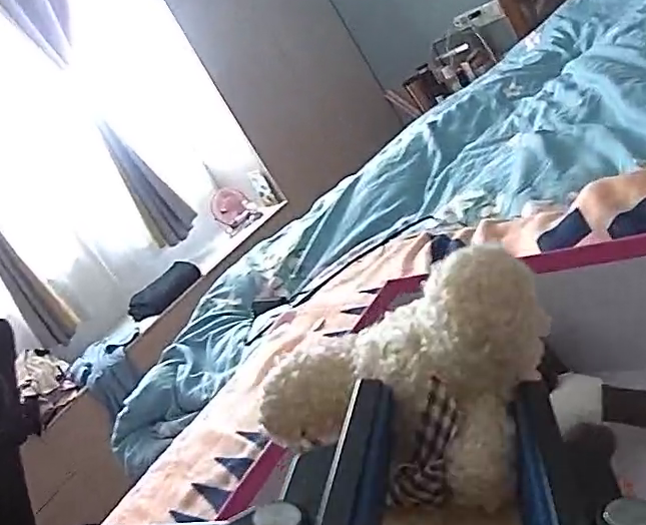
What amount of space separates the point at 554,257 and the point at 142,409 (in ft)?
3.285

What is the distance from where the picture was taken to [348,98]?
2900mm

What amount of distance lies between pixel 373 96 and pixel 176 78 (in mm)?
975

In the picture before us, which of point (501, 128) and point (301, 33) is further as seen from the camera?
point (301, 33)

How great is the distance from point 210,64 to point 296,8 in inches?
22.25

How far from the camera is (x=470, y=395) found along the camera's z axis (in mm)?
118

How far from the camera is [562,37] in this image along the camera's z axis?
156.0 centimetres

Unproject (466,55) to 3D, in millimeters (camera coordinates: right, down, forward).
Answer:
(576, -865, 2419)

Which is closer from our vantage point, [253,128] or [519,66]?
[519,66]

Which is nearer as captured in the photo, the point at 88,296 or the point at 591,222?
the point at 591,222

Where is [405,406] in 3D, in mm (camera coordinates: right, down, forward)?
(16, 29, 121)

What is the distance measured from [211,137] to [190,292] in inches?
29.41

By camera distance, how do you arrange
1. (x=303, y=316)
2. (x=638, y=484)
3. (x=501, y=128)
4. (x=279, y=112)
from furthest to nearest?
(x=279, y=112), (x=501, y=128), (x=303, y=316), (x=638, y=484)

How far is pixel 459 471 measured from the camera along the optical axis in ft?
0.374

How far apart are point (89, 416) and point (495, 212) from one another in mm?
1782

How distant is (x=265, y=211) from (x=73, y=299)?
0.935 m

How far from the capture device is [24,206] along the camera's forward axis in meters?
2.361

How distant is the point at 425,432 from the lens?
0.391ft

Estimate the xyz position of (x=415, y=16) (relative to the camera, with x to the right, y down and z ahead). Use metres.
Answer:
(0.388, -1.118, 2.627)

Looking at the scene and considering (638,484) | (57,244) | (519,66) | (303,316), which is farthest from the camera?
(57,244)

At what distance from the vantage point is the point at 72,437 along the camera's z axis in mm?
2064

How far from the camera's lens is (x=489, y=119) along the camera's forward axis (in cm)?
141.2

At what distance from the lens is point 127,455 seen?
116.7cm
